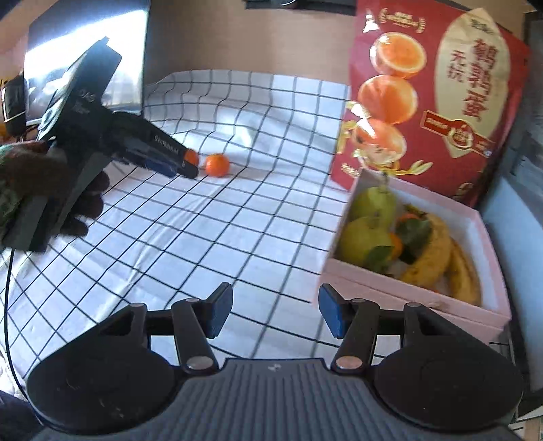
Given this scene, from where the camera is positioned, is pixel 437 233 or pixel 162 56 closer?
pixel 437 233

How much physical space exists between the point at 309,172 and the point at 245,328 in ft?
1.002

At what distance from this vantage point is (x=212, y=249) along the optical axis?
283 millimetres

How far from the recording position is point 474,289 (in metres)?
0.212

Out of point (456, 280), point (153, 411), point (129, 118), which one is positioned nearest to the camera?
point (153, 411)

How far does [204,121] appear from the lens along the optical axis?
1.503 ft

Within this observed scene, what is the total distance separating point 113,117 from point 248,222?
0.690ft

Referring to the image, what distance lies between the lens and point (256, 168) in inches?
17.38

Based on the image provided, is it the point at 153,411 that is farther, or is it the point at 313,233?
the point at 313,233

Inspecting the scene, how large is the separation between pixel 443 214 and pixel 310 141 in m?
0.258

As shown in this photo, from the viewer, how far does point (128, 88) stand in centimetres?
37.0

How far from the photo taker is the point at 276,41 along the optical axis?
0.376m

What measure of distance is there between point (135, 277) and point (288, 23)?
470 millimetres

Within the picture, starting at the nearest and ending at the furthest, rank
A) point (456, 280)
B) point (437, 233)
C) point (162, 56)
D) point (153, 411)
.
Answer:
point (153, 411) < point (456, 280) < point (437, 233) < point (162, 56)

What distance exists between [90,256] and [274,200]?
0.267 meters

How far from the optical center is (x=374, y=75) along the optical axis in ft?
0.940

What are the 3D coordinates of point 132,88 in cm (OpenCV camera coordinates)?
(-26.9, -26.2, 36.8)

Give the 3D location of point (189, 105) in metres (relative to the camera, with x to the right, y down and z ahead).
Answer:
(-0.177, -0.251, 0.458)

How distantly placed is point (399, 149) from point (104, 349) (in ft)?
1.218

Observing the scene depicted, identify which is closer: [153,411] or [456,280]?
[153,411]

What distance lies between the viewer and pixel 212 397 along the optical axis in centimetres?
4.4

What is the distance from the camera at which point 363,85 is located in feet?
1.002

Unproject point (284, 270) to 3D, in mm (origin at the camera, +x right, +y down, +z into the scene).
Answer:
(10, 47, 267)
